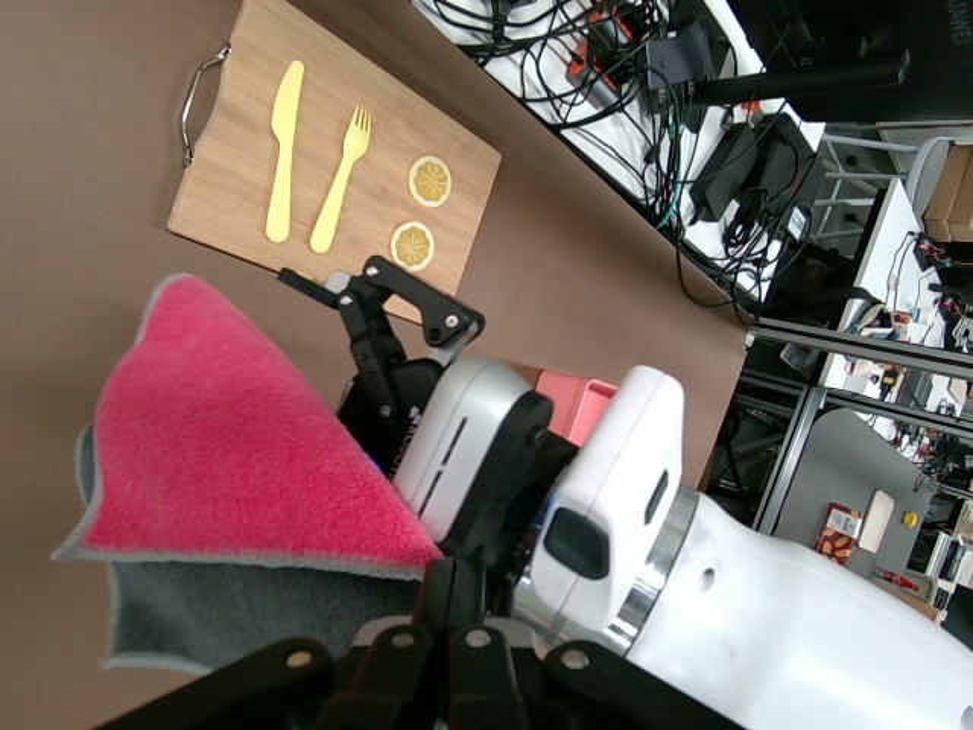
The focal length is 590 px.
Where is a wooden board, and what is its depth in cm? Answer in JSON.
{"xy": [224, 190], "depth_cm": 56.2}
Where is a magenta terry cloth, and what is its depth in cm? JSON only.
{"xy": [228, 464], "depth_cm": 20.3}
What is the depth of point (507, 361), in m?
0.88
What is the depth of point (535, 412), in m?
0.21
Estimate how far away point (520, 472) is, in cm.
20.7
